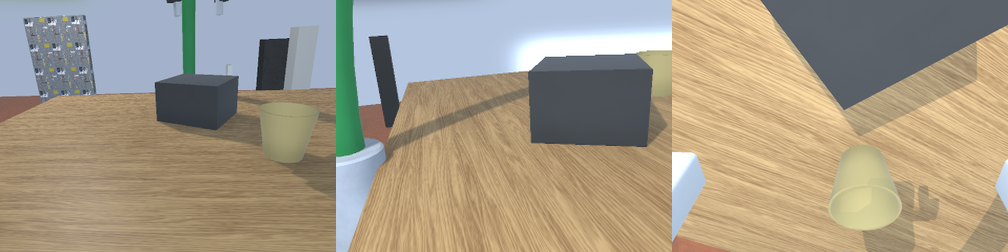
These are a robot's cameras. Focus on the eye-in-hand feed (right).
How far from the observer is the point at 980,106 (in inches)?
14.29

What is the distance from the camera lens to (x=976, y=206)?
1.568ft

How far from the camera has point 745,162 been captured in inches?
16.83

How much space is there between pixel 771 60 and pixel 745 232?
34.1 centimetres

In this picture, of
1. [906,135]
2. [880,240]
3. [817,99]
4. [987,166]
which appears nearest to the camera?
[817,99]

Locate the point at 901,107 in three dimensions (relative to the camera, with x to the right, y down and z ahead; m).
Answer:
(0.075, -0.023, 0.365)

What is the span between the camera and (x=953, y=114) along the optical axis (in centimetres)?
37.0

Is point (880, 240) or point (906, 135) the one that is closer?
point (906, 135)

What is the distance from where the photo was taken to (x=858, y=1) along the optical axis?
19.9cm

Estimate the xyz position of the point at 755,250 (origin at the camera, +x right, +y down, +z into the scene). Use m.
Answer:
(-0.160, 0.233, 0.564)

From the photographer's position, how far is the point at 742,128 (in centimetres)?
39.0

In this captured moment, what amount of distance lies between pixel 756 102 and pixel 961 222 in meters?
0.388

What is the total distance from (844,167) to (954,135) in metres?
0.152

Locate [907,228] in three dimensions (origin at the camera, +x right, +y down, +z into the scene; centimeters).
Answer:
(11.7, 18.0, 51.8)

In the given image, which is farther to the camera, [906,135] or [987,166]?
[987,166]

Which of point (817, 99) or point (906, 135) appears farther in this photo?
point (906, 135)

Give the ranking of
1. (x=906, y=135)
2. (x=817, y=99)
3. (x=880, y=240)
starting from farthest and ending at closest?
(x=880, y=240)
(x=906, y=135)
(x=817, y=99)

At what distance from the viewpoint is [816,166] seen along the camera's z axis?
1.407 ft

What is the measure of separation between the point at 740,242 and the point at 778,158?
0.772 feet

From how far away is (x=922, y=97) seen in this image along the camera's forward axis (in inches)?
14.03

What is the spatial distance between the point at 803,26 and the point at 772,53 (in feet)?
0.416

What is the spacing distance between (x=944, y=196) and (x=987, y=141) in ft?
0.388

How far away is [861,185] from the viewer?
1.087 ft
